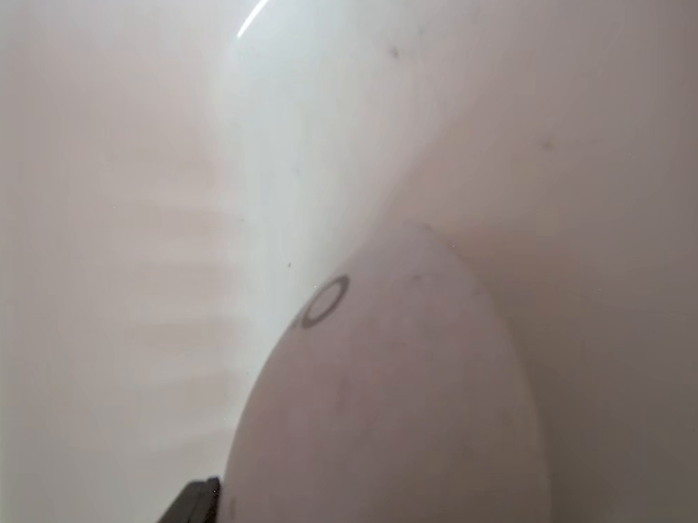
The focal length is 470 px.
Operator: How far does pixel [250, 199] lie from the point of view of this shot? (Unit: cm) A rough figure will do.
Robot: 15
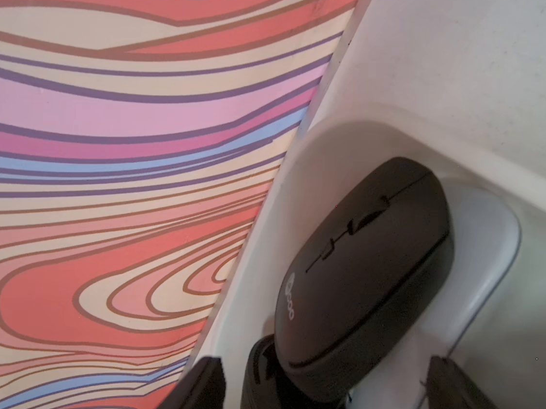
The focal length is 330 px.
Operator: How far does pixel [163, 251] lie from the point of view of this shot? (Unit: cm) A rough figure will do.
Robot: 30
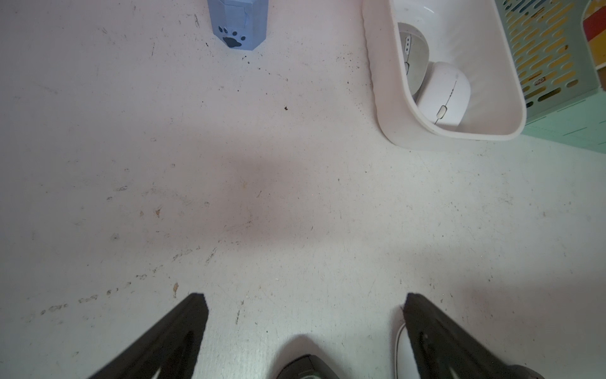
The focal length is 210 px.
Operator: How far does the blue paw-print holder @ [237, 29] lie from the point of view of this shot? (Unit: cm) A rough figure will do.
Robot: 22
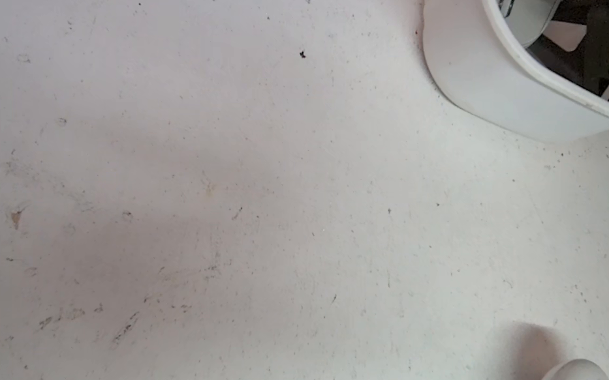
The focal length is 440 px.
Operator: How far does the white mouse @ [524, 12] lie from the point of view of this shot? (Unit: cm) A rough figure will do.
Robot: 29
